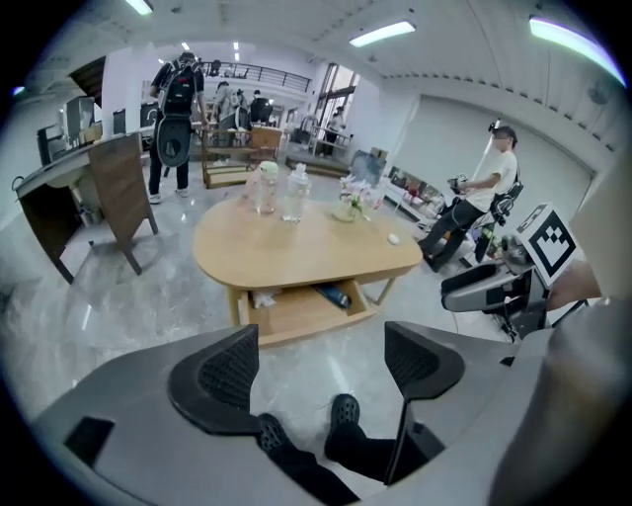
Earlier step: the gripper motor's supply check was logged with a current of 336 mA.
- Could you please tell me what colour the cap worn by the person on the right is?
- Black or dark grey
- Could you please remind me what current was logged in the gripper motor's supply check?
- The logged current was 336 mA.
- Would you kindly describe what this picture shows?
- A fisheye view of a bright indoor space shows a light wooden table with bottles and flowers on it, people wearing equipment in the background, and dark gripper fingers in the foreground.
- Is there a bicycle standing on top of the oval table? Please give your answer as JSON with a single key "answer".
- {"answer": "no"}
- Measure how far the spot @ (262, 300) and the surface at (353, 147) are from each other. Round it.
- about 442 cm
